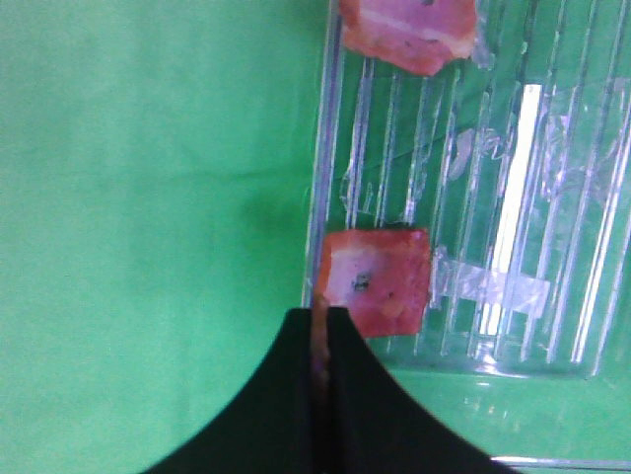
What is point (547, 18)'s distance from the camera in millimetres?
172

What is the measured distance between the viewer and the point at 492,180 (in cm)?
18.4

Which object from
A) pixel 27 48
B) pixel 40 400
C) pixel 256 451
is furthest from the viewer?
pixel 40 400

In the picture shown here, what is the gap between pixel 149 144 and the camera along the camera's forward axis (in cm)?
17.7

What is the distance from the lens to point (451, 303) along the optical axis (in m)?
0.19

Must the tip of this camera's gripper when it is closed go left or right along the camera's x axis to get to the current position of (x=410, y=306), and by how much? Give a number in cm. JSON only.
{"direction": "right", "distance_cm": 3.7}

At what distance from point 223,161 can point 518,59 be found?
11.2 centimetres

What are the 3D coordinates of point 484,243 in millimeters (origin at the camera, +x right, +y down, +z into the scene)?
(66, 11, 189)

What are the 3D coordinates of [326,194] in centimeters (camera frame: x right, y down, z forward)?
(0.5, -0.8, 18.3)

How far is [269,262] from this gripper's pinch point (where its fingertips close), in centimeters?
7.1

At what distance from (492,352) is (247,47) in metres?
0.15

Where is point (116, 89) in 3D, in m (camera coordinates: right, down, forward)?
(-0.069, -0.044, 0.172)

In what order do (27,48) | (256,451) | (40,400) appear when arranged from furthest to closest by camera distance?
(40,400) → (27,48) → (256,451)

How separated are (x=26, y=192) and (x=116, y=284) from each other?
46 millimetres

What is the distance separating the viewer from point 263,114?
176mm

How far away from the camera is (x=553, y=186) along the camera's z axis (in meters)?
0.18

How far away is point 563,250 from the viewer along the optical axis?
191mm

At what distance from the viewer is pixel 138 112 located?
0.17 metres

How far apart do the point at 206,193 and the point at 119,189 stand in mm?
31

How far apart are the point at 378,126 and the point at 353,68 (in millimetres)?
22

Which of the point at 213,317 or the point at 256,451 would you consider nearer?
the point at 256,451

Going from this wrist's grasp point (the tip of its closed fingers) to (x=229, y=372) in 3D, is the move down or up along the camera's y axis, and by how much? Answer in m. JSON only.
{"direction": "down", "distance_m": 0.032}

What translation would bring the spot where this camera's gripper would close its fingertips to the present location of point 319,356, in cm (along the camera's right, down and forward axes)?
(0.1, -0.2, -1.9)

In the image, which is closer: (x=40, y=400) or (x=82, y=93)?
(x=82, y=93)

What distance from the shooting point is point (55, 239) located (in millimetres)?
183

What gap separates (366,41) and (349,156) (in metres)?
0.04
